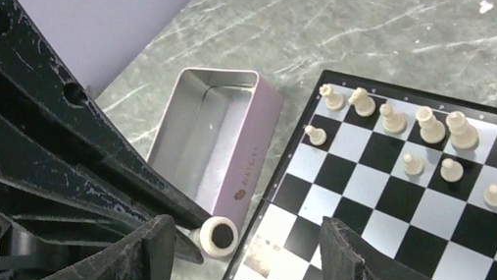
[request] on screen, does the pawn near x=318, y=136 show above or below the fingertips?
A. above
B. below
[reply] A.
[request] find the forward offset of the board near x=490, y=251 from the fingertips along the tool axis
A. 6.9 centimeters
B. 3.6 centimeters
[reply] A.
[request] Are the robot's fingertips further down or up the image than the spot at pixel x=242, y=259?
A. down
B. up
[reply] B.
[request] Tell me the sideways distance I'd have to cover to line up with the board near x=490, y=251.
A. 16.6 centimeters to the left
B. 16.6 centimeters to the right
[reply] B.
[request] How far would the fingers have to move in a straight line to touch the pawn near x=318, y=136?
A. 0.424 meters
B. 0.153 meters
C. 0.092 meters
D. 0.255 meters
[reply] D.
